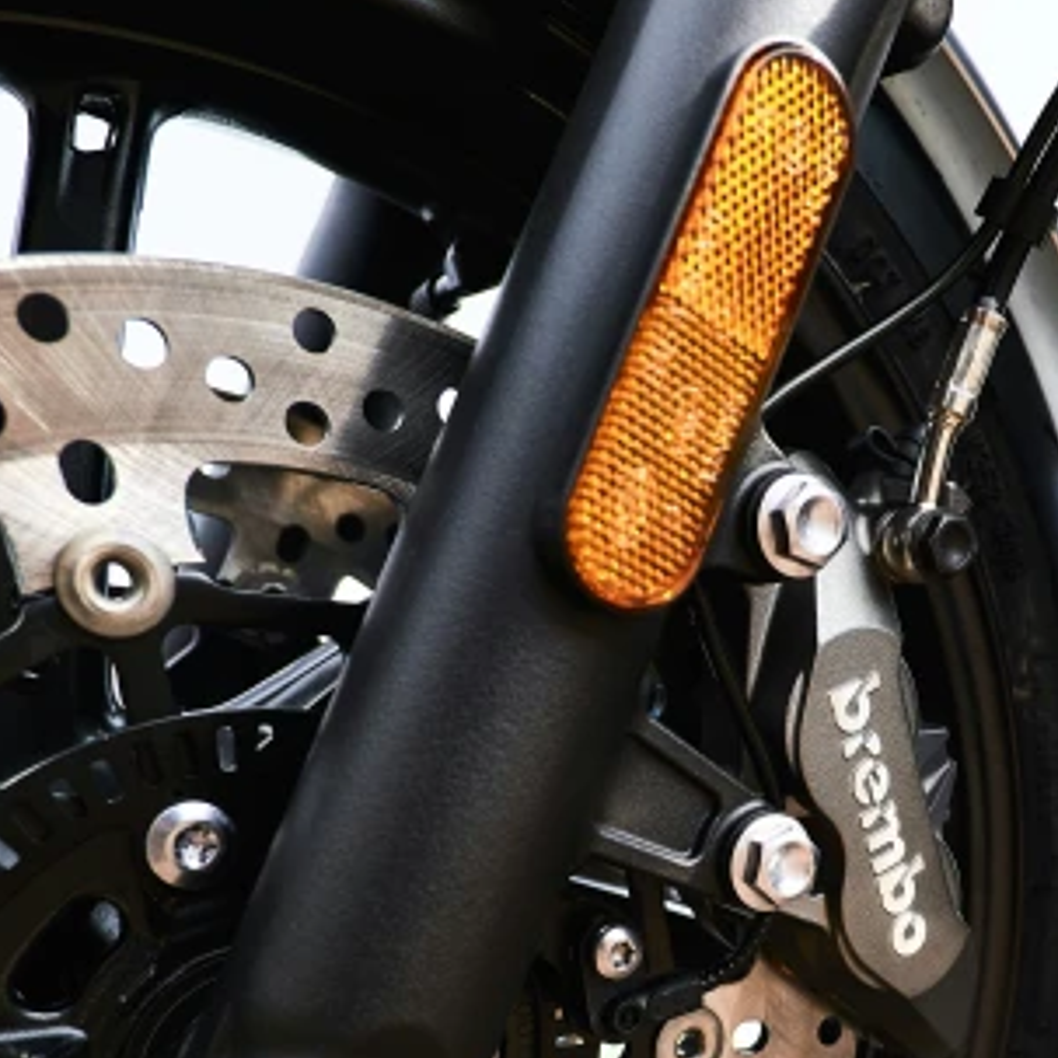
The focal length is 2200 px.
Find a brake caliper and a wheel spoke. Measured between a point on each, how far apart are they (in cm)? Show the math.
Brake caliper: at (864, 783), depth ~ 45.3 cm
Wheel spoke: at (85, 165), depth ~ 44.6 cm
Difference in the image plane ~ 20.2 cm
Depth difference = 45.3 - 44.6 = 0.7 cm
Distance = sqrt(difference in the image plane**2 + depth difference**2) = sqrt(20.2**2 + 0.7**2) = 20.2 cm
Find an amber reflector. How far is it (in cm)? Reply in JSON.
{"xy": [710, 329], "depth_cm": 40.3}
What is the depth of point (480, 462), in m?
0.40
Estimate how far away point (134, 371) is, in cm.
40.6
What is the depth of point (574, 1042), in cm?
45.2
